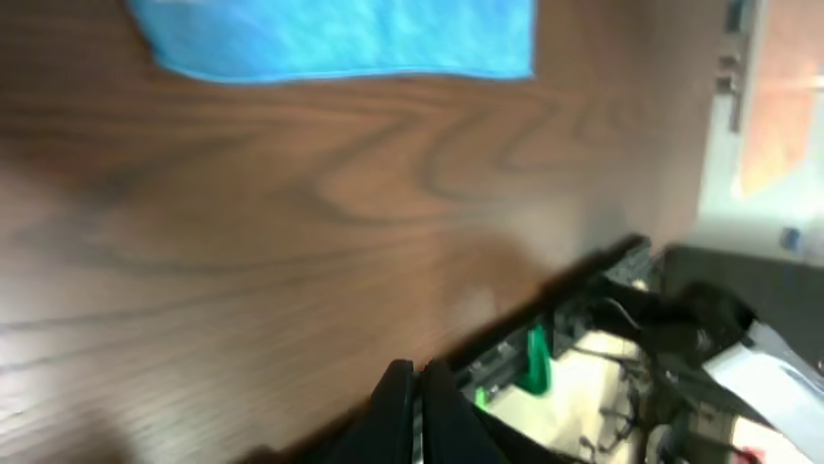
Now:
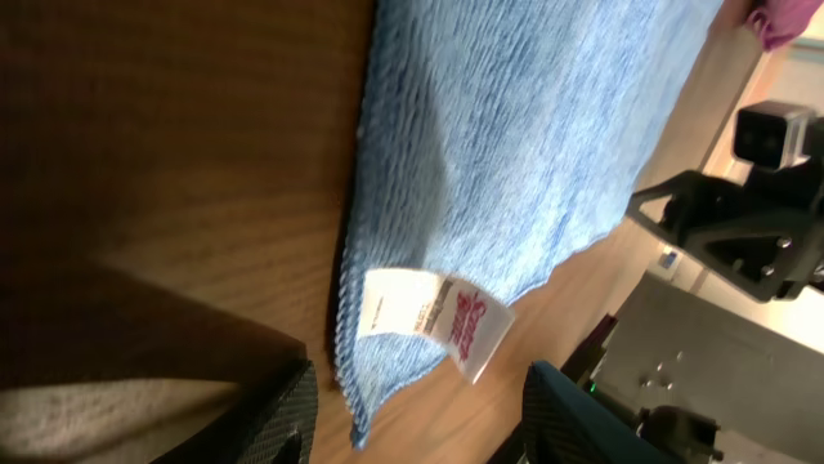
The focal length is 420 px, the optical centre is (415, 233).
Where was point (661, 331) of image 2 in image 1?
[807, 319]
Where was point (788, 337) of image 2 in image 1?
out of view
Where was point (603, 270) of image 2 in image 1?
[556, 141]
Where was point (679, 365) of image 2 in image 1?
out of view
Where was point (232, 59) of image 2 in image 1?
out of view
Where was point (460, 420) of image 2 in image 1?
[368, 211]
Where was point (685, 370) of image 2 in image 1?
out of view
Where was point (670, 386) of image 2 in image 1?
out of view
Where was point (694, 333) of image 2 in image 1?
out of view
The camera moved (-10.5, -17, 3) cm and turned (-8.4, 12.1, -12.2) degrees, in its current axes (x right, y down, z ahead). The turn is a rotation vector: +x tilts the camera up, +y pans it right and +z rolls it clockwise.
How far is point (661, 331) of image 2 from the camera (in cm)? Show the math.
In image 1: (807, 319)
Lens distortion: small
Corrected for the turn = (807, 319) rotated by (8.4, -12.1, 12.2) degrees = (644, 307)
Disparity in y = 307 - 331 = -24 px
Pixels from centre = 307 - 233 = 74 px
Depth = (focal length * move down - pixels from centre * move ahead) / disparity = (420 * (-17) - 74 * 3) / (-24) = (-7140 - 222) / (-24) = -7362 / (-24) = 306.8 cm
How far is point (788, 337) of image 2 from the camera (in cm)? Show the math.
In image 1: out of view, so can't triangulate
Depth ~ 299.9 cm
